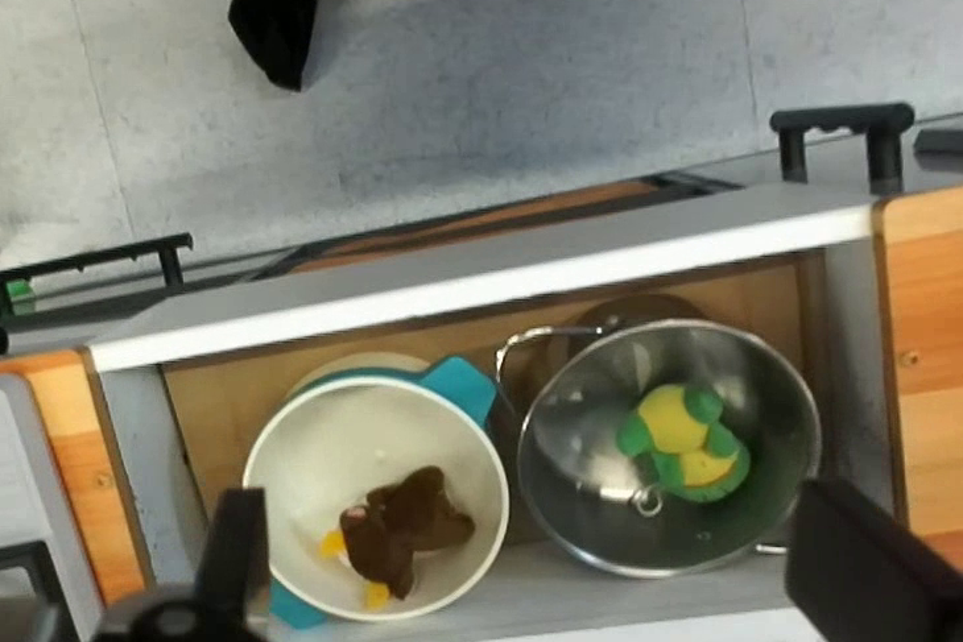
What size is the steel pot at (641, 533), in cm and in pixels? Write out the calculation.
Physical size ≈ 13.8 cm
Opposite edges: (516, 458), (819, 436)
Size in pixels = √((819 − 516)² + (458 − 436)²) = 304 px
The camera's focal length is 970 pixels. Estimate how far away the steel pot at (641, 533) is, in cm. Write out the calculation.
Distance = focal length × physical size ÷ size in pixels = 970 × 13.8 ÷ 304 = 44.0 cm
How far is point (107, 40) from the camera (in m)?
1.006
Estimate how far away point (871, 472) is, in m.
0.430
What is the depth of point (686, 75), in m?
0.947
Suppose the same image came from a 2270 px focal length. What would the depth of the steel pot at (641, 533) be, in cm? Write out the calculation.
Distance = focal length × physical size ÷ size in pixels = 2270 × 13.8 ÷ 304 = 103.0 cm
